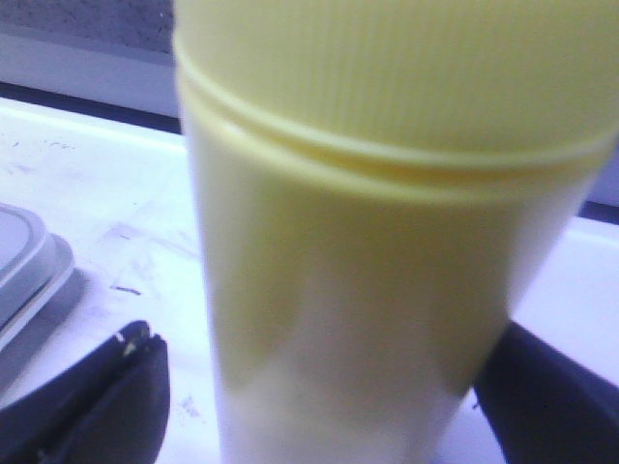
What horizontal direction, left or right, takes the cup to the scale at column 35, row 256 in this picture? -> left
In the displayed image, does the scale at column 35, row 256 lie down or up relative to the cup? -> down
Along the gripper's pointing axis, does a displacement of 5.3 cm bring the fingertips beyond the plane level with the scale at column 35, row 256? -> no
The scale at column 35, row 256 is fixed in place. Closer to the camera or farther from it: which way does the cup have to go to reach it? -> farther
